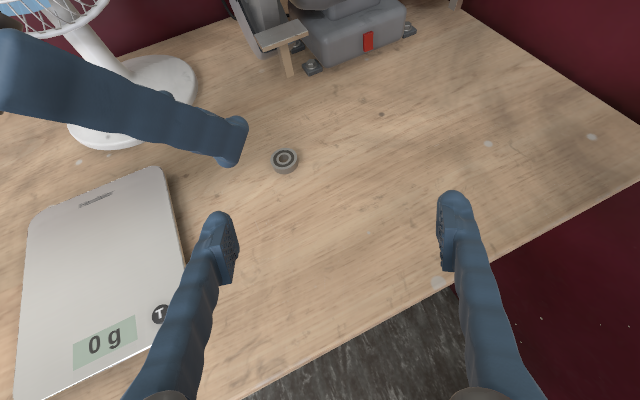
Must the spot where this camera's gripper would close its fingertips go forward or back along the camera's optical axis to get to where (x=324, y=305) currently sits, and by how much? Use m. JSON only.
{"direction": "forward", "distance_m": 0.098}

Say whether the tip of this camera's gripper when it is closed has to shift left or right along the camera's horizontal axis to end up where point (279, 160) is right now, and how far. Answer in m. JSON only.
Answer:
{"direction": "left", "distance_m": 0.061}

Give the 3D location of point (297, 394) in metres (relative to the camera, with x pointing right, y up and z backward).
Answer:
(-0.079, -0.685, -0.973)

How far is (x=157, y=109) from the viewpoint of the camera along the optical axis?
0.120 meters

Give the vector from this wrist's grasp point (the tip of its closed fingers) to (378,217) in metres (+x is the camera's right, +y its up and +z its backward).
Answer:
(0.059, -0.005, -0.137)

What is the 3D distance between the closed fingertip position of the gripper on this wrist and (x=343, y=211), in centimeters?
14.7

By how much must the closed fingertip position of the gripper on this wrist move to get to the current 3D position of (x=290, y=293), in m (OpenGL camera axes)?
(-0.038, -0.081, -0.107)

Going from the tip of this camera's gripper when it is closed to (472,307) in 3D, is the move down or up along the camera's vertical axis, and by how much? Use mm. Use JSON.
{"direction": "down", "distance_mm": 20}

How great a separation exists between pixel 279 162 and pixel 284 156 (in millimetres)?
14

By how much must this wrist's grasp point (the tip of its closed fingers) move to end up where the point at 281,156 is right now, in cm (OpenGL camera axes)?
(-5.8, 7.1, -18.4)

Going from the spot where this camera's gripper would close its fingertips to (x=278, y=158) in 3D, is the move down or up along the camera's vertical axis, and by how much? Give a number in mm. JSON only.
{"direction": "up", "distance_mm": 68}

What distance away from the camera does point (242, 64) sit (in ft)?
1.570

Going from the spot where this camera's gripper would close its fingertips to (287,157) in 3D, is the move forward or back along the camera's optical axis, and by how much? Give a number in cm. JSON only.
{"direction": "forward", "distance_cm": 18.6}

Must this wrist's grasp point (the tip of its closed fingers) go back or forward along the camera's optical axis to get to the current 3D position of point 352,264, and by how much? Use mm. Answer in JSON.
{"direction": "forward", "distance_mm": 115}

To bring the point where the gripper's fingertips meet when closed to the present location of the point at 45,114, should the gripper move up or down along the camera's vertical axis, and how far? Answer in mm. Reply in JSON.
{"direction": "up", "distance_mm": 41}

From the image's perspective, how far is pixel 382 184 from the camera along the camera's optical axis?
13.15 inches

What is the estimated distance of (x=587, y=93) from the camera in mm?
370

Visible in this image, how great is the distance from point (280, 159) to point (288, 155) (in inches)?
0.52

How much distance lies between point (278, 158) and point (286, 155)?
0.037ft

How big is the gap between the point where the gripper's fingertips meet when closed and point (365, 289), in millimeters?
132
